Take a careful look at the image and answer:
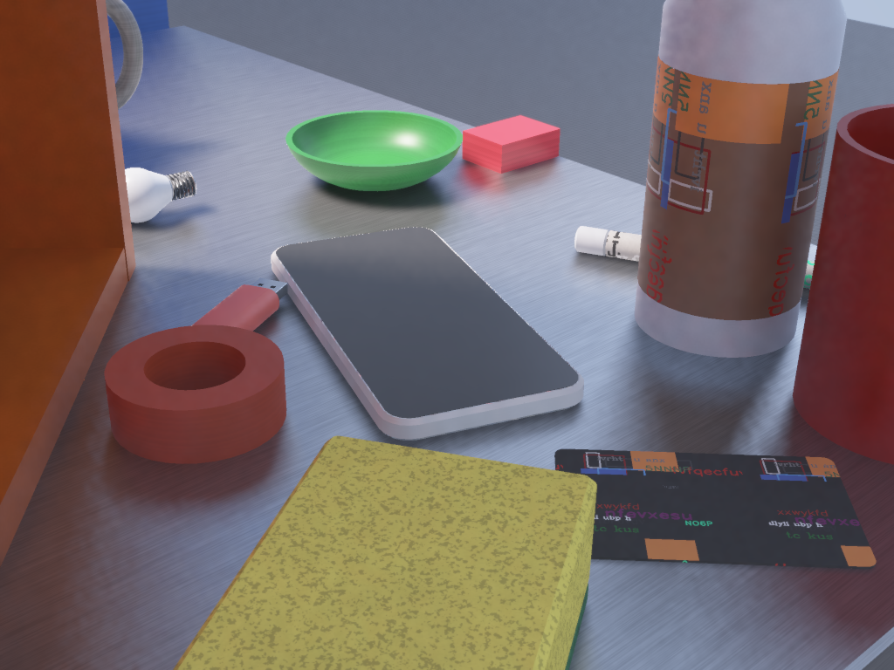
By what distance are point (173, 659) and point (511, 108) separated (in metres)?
3.670

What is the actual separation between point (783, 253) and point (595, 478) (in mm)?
115

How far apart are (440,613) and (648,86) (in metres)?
4.011

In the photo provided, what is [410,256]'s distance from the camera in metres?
0.494

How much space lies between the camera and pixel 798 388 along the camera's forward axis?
15.97 inches

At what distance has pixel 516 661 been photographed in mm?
245

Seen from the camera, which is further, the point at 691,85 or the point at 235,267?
the point at 235,267

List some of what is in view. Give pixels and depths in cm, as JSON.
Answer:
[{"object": "bulb", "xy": [155, 191], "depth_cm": 53.3}, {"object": "card", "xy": [720, 509], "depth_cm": 35.5}]

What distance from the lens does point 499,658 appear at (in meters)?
0.245

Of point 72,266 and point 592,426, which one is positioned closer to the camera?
point 592,426

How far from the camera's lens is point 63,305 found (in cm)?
43.6

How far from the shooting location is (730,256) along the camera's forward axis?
16.57 inches

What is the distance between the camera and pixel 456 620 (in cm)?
25.5

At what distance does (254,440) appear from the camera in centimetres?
38.1

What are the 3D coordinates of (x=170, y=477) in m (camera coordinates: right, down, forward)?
(-0.083, 0.043, 0.367)

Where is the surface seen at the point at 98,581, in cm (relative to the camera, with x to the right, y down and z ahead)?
(-9.2, 6.5, 32.4)

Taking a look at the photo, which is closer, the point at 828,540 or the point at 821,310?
the point at 828,540

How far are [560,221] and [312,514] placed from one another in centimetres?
29.2
